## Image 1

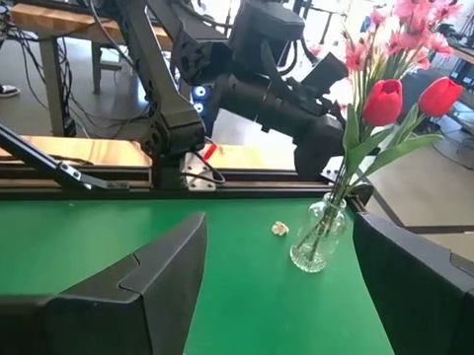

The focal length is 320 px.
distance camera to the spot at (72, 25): 1.307 metres
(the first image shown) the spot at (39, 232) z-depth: 0.481 metres
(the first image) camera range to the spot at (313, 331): 0.427 metres
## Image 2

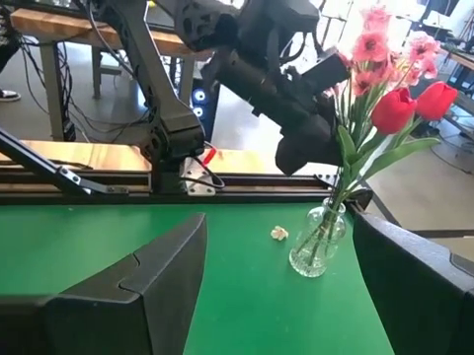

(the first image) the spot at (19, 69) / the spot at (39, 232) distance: 2.700 metres
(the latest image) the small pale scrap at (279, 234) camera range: 0.564 metres
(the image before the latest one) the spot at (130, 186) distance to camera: 0.564 metres
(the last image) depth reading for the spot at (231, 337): 0.408 metres
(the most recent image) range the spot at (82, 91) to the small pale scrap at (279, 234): 2.495 metres
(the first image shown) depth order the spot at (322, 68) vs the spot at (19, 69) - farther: The spot at (19, 69)
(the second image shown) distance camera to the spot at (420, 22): 3.424 metres
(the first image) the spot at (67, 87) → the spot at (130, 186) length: 1.270 metres
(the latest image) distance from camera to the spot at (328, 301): 0.473 metres
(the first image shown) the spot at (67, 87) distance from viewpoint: 1.574 metres
